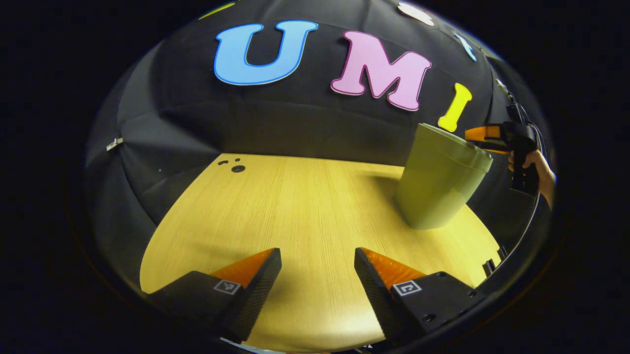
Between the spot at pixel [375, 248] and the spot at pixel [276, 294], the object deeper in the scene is the spot at pixel [375, 248].
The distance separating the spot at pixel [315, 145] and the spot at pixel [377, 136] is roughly 25 cm.
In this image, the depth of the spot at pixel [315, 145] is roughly 60 cm.
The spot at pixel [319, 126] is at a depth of 54 cm.
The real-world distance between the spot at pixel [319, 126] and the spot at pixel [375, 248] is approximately 48 cm.
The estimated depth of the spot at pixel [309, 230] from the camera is 35 cm.
